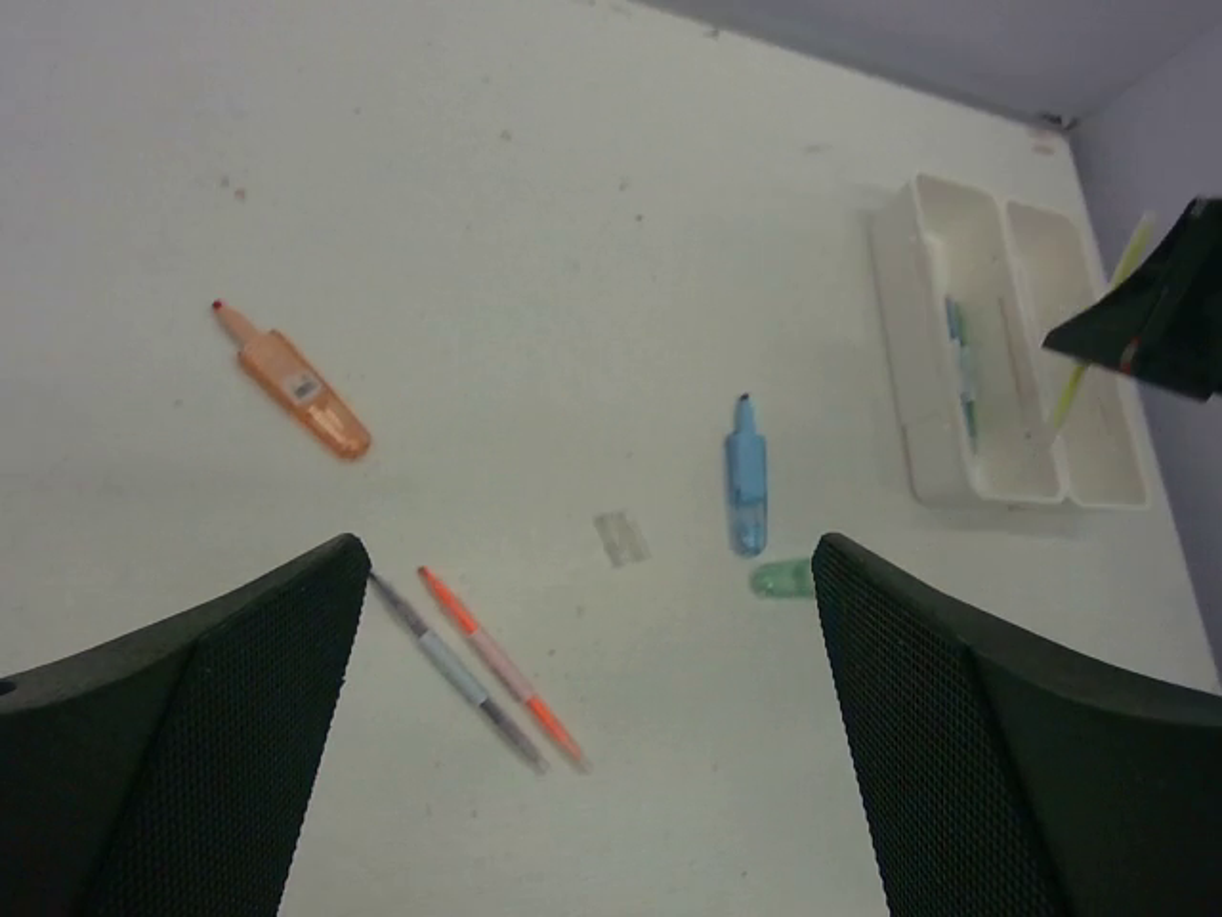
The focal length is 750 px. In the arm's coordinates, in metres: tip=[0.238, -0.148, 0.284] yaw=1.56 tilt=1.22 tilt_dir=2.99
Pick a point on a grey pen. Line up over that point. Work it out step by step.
Grey pen: pixel (455, 669)
Where the gripper would land: (408, 677)
Offset right in the picture ≈ 0.023 m
Offset up in the picture ≈ 0.005 m
Picture right, in the arm's axes = (cos(yaw), sin(yaw)) = (cos(1.56), sin(1.56)) = (0.011, 1.000)
Picture up, in the arm's axes = (-sin(yaw), cos(yaw)) = (-1.000, 0.011)
Move = offset right × picture right + offset up × picture up = 0.023 × (0.011, 1.000) + 0.005 × (-1.000, 0.011) = (-0.005, 0.023) m
New position = tip + move = (0.238, -0.148) + (-0.005, 0.023) = (0.233, -0.125) m
Distance to move = √((-0.005)² + 0.023²) = 0.024 m
Lined up already (within 0.02 m)? 0.024 ≥ 0.02, so no
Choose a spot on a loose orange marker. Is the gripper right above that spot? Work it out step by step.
Loose orange marker: pixel (296, 383)
Where the gripper would land: (408, 677)
Offset right in the picture ≈ -0.076 m
Offset up in the picture ≈ 0.149 m
Picture right, in the arm's axes = (cos(yaw), sin(yaw)) = (cos(1.56), sin(1.56)) = (0.011, 1.000)
Picture up, in the arm's axes = (-sin(yaw), cos(yaw)) = (-1.000, 0.011)
Move = offset right × picture right + offset up × picture up = -0.076 × (0.011, 1.000) + 0.149 × (-1.000, 0.011) = (-0.150, -0.074) m
New position = tip + move = (0.238, -0.148) + (-0.150, -0.074) = (0.088, -0.222) m
Distance to move = √((-0.150)² + (-0.074)²) = 0.167 m
Lined up (within 0.02 m)? 0.167 ≥ 0.02, so no
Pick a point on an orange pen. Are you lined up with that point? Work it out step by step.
Orange pen: pixel (501, 665)
Where the gripper would land: (408, 677)
Offset right in the picture ≈ 0.048 m
Offset up in the picture ≈ 0.008 m
Picture right, in the arm's axes = (cos(yaw), sin(yaw)) = (cos(1.56), sin(1.56)) = (0.011, 1.000)
Picture up, in the arm's axes = (-sin(yaw), cos(yaw)) = (-1.000, 0.011)
Move = offset right × picture right + offset up × picture up = 0.048 × (0.011, 1.000) + 0.008 × (-1.000, 0.011) = (-0.007, 0.048) m
New position = tip + move = (0.238, -0.148) + (-0.007, 0.048) = (0.231, -0.100) m
Distance to move = √((-0.007)² + 0.048²) = 0.049 m
Lined up (within 0.02 m)? 0.049 ≥ 0.02, so no
